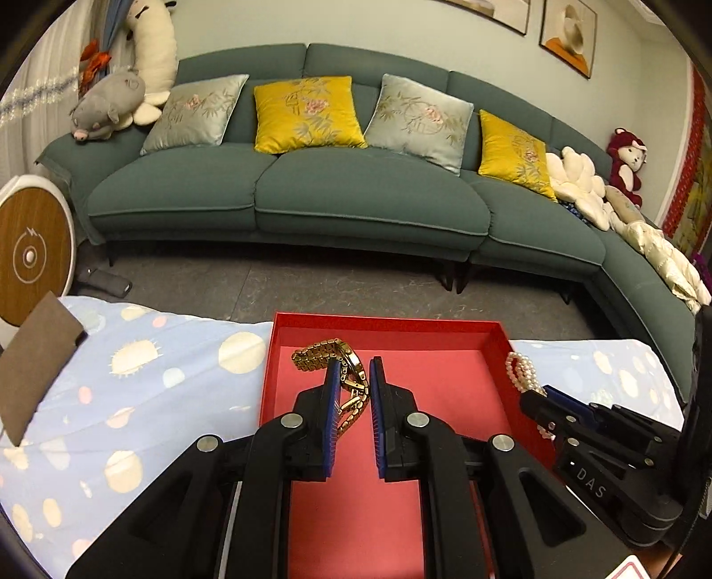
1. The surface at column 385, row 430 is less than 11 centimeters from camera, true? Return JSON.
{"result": true}
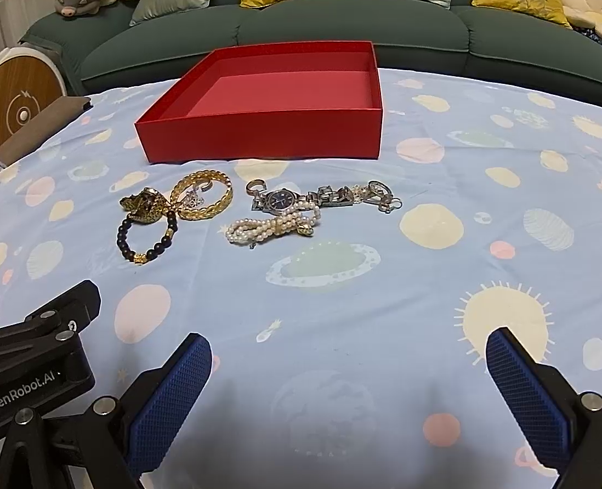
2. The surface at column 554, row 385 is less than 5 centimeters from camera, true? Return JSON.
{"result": false}
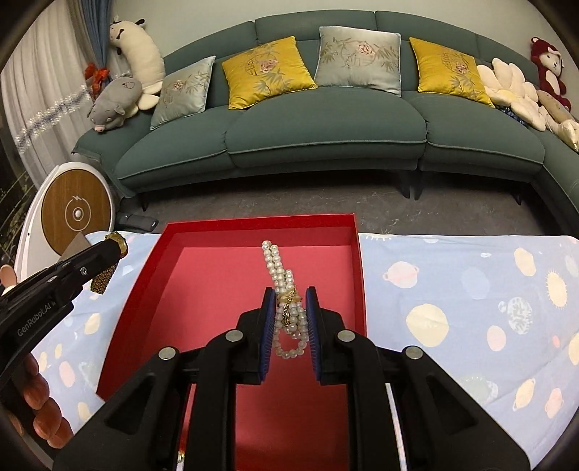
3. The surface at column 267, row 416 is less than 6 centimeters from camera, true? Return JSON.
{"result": false}
